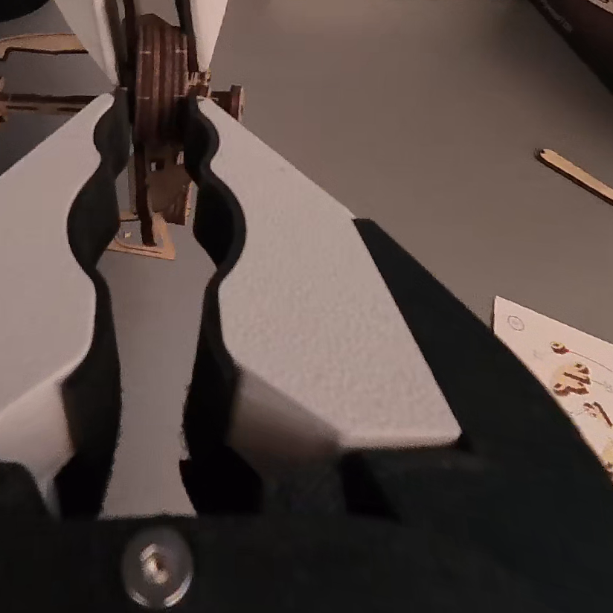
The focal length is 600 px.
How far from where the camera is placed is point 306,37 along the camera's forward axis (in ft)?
1.07

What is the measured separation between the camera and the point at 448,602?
2.35 inches

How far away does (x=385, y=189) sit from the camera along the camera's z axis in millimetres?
291

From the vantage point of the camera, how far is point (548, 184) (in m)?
0.32

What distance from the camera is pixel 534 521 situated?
7.1 cm

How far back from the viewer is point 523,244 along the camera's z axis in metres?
0.30

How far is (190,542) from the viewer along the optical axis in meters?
0.06

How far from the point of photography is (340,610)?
0.188ft

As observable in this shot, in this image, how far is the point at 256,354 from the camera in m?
0.08
